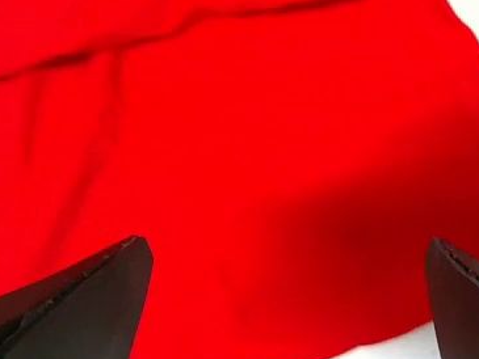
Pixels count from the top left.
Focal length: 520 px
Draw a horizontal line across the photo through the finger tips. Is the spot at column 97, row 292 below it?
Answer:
Yes.
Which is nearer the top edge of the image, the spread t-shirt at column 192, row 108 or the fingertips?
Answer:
The spread t-shirt at column 192, row 108 is nearer the top of the image than the fingertips.
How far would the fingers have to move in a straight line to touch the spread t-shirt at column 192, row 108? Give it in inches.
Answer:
Around 4.7 inches, I'd say.
